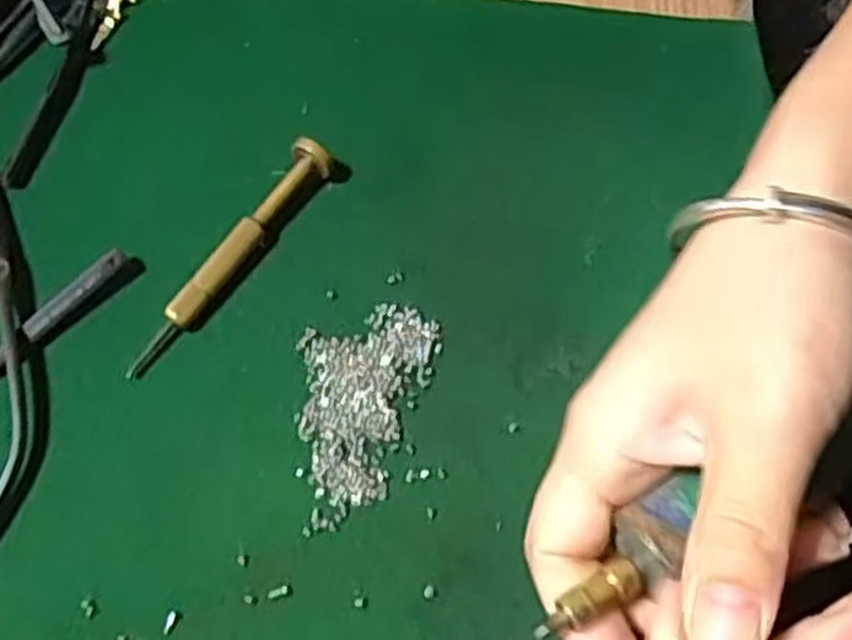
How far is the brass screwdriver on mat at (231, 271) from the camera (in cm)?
28.4
